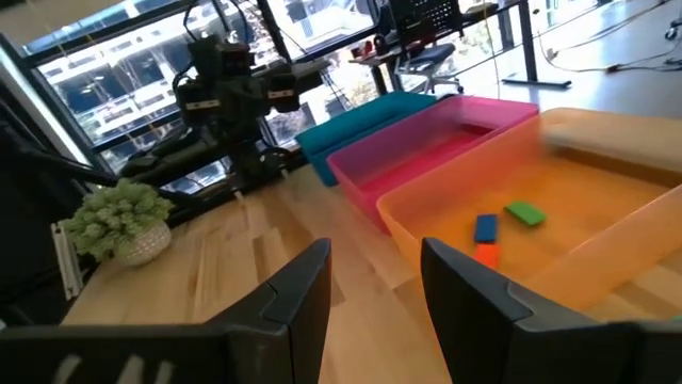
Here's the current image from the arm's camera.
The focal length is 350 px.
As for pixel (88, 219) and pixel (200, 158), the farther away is pixel (200, 158).
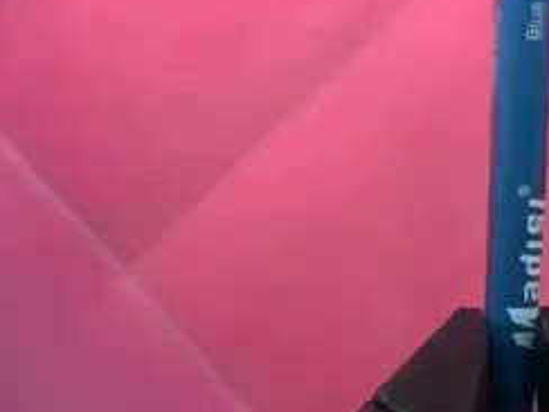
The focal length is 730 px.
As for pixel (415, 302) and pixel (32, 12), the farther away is pixel (32, 12).
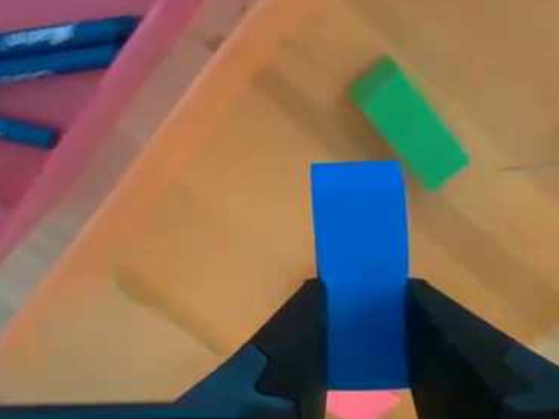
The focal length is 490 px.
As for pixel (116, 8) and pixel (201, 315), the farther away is pixel (201, 315).
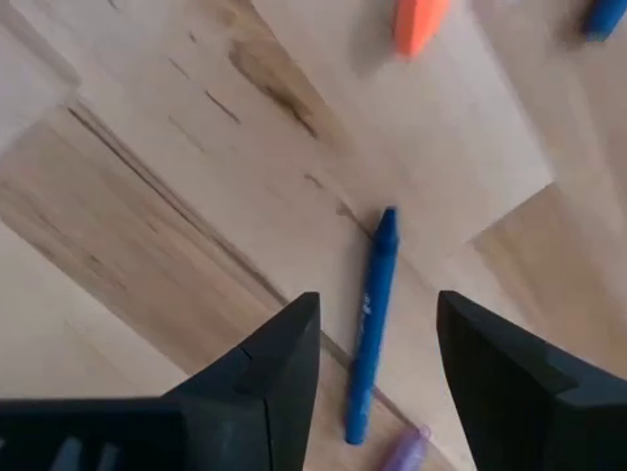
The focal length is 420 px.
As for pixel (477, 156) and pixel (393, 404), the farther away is pixel (393, 404).
